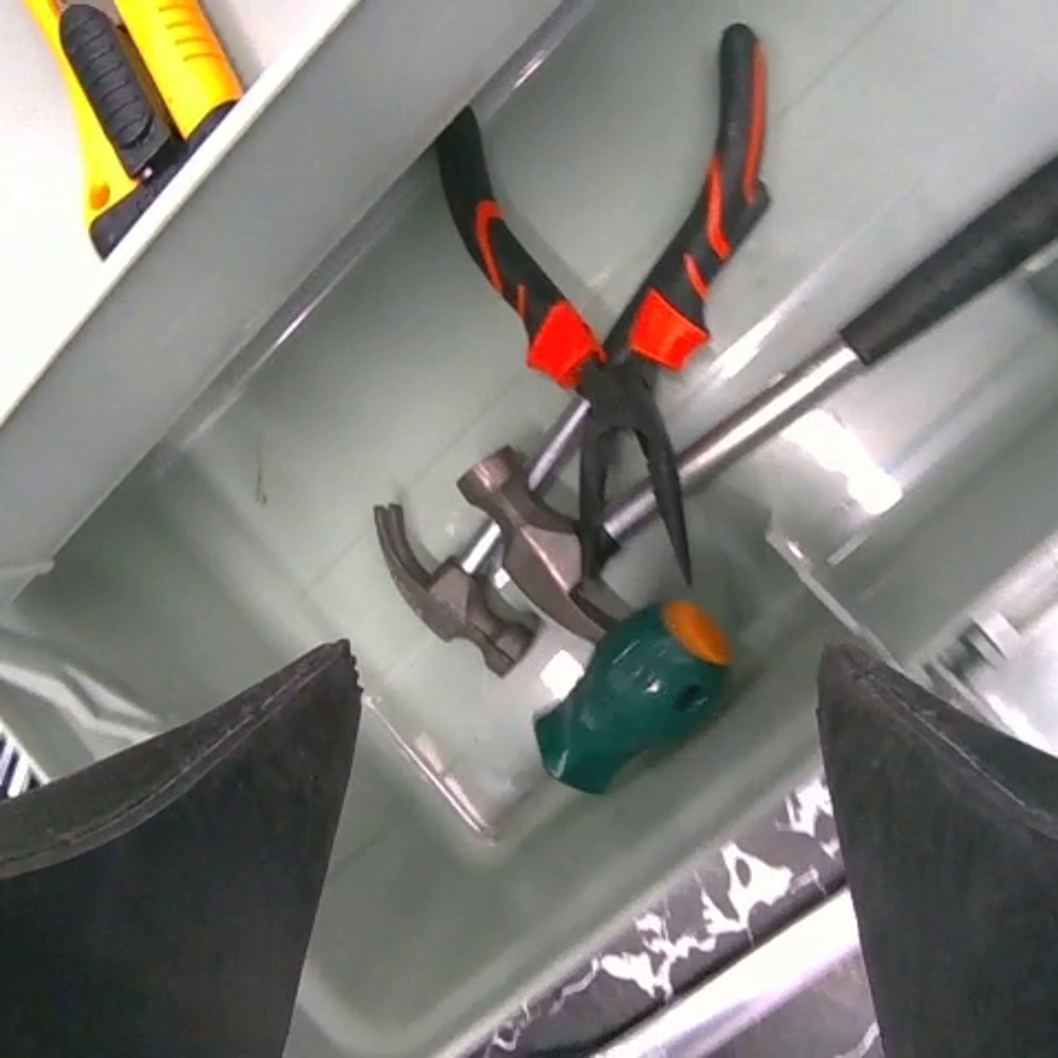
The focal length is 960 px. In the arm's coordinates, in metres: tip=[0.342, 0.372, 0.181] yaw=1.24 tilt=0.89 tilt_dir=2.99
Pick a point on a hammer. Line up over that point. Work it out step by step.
Hammer: at (510, 560)
Where the gripper would land: (664, 593)
Gap right in the picture ≈ -0.045 m
Gap up in the picture ≈ 0.010 m
Picture right, in the arm's axes = (cos(yaw), sin(yaw)) = (cos(1.24), sin(1.24)) = (0.325, 0.946)
Picture up, in the arm's axes = (-sin(yaw), cos(yaw)) = (-0.946, 0.325)
Move = gap right * picture right + gap up * picture up = -0.045 * (0.325, 0.946) + 0.010 * (-0.946, 0.325) = (-0.024, -0.039) m
Target = tip + move = (0.342, 0.372) + (-0.024, -0.039) = (0.318, 0.333) m
Distance to move = sqrt((-0.024)^2 + (-0.039)^2) = 0.046 m
Lined up to begin with (within 0.02 m)? 0.046 >= 0.02, so no
